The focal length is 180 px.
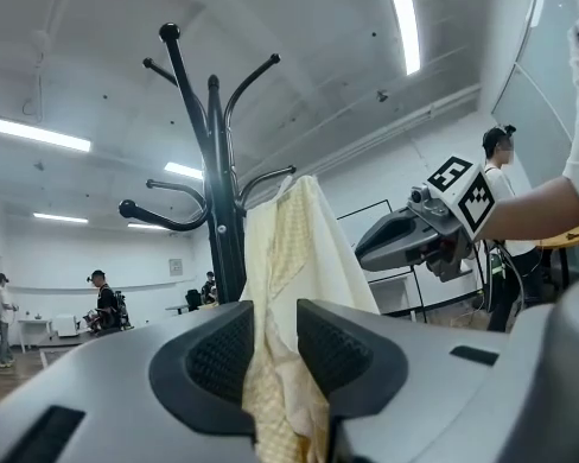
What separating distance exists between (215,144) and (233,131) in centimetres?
309.3

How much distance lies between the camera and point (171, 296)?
15.624ft

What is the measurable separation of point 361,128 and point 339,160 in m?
0.802

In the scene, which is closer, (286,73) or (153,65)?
(153,65)

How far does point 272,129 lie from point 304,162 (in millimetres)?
917

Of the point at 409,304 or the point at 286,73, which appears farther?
the point at 409,304

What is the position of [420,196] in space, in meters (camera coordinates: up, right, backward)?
(0.045, 0.182, -0.217)

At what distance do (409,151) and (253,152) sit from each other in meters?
2.959

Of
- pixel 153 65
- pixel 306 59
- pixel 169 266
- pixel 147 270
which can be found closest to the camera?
pixel 153 65

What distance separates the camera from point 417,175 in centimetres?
252.2

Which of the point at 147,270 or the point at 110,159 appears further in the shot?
the point at 147,270

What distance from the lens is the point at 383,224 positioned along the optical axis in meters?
0.251

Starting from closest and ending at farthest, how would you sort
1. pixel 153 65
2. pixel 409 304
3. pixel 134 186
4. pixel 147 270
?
pixel 153 65 → pixel 409 304 → pixel 134 186 → pixel 147 270

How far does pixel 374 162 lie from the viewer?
292.0 centimetres

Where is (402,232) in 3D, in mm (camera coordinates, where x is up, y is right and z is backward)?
(-3, 167, -245)

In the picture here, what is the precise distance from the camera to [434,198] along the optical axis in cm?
20.4

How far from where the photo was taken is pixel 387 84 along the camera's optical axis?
1683mm

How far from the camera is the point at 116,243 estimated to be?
11.801ft

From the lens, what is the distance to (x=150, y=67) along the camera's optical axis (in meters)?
0.207

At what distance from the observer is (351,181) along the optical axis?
3.132 metres

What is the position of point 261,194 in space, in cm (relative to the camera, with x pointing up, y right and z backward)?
(74.1, -55.0, -345.6)

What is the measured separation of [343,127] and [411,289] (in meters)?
2.968

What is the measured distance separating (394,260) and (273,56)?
0.452m
